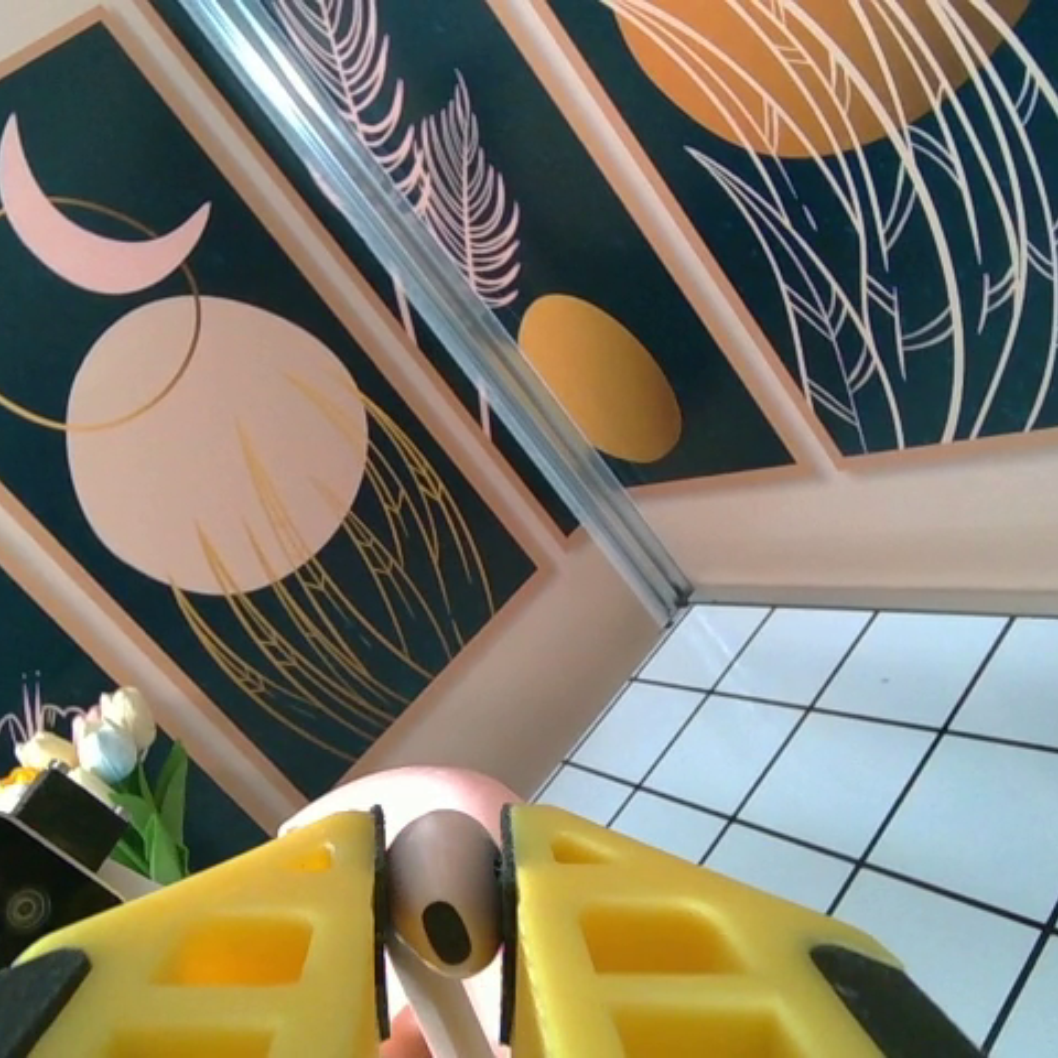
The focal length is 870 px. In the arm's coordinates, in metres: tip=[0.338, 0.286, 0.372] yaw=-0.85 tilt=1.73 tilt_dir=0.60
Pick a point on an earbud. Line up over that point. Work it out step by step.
Earbud: at (444, 893)
Where the gripper would land: (446, 859)
Error right in the image ~ 0.000 m
Error up in the image ~ -0.007 m
Image right, in the arm's axes = (cos(yaw), sin(yaw)) = (cos(-0.85), sin(-0.85)) = (0.660, -0.751)
Image up, in the arm's axes = (-sin(yaw), cos(yaw)) = (0.751, 0.660)
Move = error right * image right + error up * image up = 0.000 * (0.660, -0.751) + (-0.007) * (0.751, 0.660) = (-0.005, -0.005) m
Goal = tip + move = (0.338, 0.286) + (-0.005, -0.005) = (0.333, 0.281) m
Length of the move = sqrt((-0.005)**2 + (-0.005)**2) = 0.007 m
Lined up before moving (within 0.02 m)? 0.007 < 0.02, so yes
